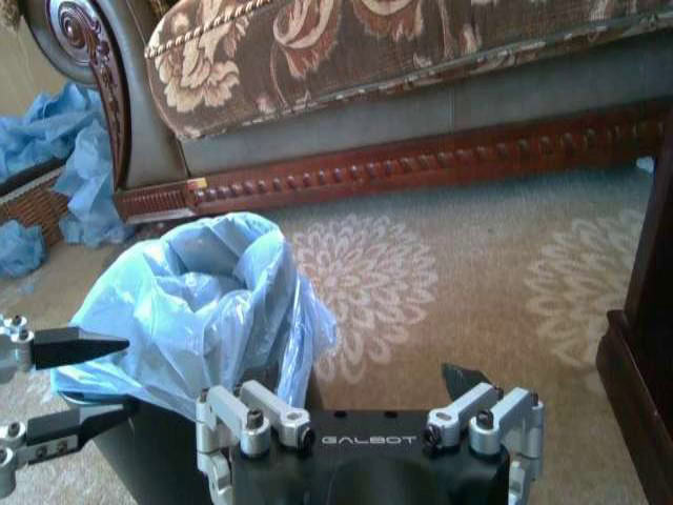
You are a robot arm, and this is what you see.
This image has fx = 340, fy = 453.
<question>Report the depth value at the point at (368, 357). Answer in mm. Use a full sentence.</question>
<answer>The image puts the point at (368, 357) at a depth of 591mm.</answer>
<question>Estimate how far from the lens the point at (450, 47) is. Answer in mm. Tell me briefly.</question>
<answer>Measured from the camera, the point at (450, 47) is 577mm away.</answer>
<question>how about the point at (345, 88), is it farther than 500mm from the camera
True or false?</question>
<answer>True</answer>
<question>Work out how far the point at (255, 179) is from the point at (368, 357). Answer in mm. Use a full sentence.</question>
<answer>The estimated distance from the point at (368, 357) to the point at (255, 179) is 470mm.</answer>
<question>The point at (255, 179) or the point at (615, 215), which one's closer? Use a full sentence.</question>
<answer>Of the two, the point at (615, 215) and the point at (255, 179), the one nearest the camera is the point at (615, 215).</answer>
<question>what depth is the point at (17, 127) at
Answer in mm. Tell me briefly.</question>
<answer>The camera is separated from the point at (17, 127) by 1269mm.</answer>
